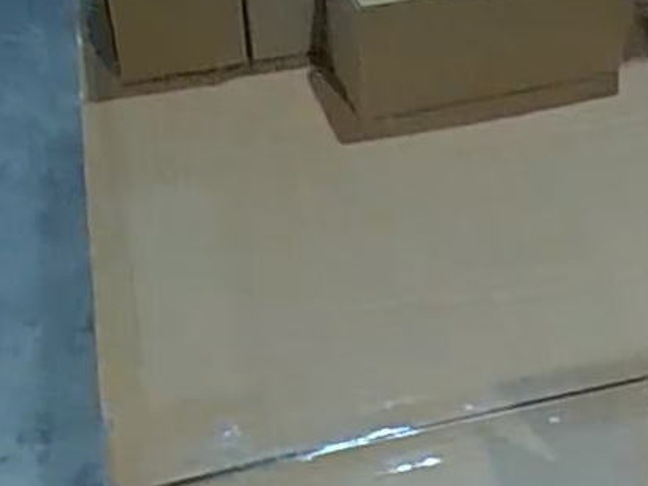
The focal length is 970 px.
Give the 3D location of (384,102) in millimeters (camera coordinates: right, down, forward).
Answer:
(44, -103, 704)

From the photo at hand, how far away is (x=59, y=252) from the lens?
157.7 cm

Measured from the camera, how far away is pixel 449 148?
26.25 inches

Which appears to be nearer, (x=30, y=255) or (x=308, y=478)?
(x=308, y=478)

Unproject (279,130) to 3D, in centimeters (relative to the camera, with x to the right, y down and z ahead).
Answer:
(-3.1, -8.0, 69.3)

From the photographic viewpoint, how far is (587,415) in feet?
1.701

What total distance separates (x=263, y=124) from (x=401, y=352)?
22.6cm

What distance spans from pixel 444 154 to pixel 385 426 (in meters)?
0.219

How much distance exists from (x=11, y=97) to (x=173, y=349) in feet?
4.468

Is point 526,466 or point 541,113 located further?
point 541,113

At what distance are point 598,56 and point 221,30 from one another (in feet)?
0.920

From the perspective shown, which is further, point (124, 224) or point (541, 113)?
point (541, 113)

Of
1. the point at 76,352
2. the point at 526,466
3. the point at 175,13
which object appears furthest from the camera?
the point at 76,352

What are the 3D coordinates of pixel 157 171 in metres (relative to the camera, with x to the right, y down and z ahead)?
(-0.111, -0.048, 0.660)

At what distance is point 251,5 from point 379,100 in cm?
11.9

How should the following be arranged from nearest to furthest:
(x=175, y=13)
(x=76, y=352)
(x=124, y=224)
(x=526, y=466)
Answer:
(x=526, y=466), (x=124, y=224), (x=175, y=13), (x=76, y=352)

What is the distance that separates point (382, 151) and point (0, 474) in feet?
2.943

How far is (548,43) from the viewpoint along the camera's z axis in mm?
683

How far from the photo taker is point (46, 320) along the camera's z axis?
1503 millimetres

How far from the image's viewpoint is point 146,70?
73.1 centimetres

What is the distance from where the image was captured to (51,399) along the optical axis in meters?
1.420

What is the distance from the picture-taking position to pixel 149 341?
0.554 m

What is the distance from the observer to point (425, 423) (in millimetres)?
519
